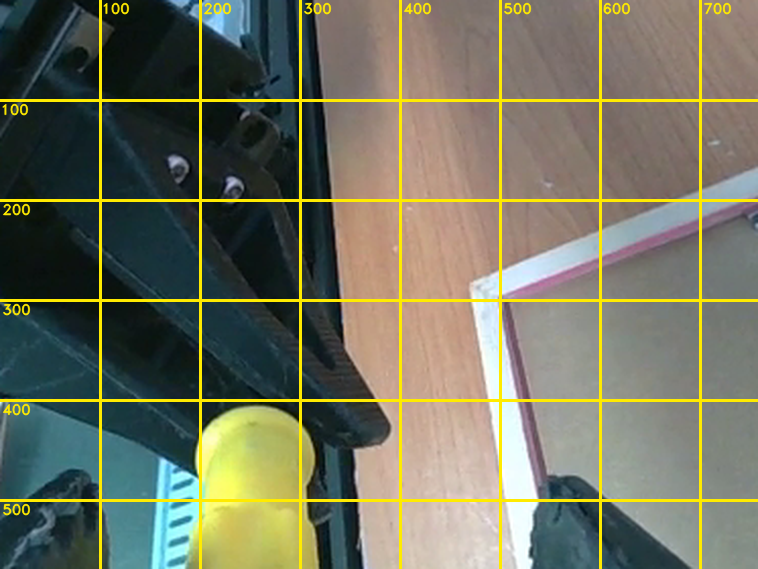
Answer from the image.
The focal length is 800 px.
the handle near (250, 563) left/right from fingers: Left 8 mm.
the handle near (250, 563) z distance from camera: 93 mm.
